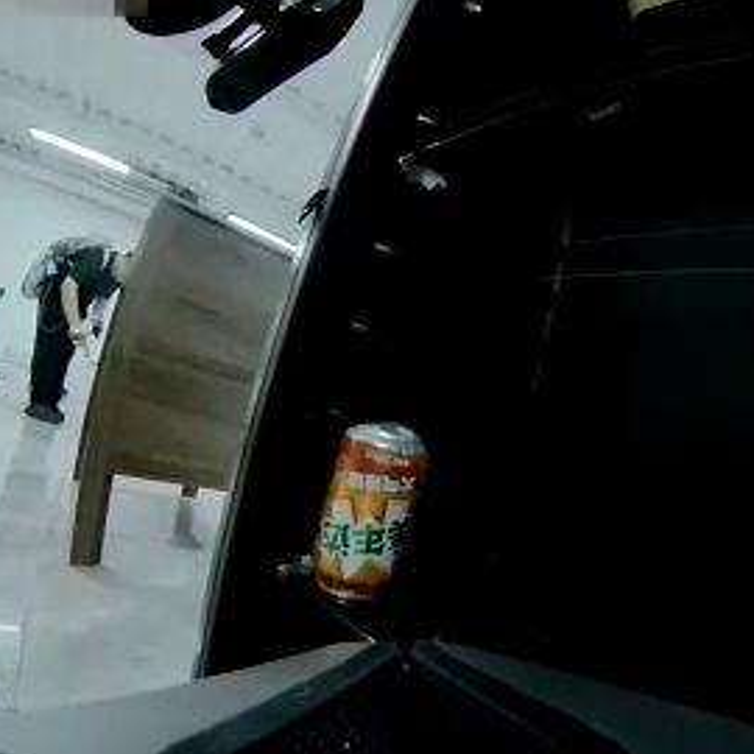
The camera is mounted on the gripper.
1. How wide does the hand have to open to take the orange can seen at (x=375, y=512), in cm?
6 cm
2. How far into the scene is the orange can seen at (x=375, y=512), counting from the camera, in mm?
263 mm
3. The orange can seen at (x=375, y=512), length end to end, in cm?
12 cm
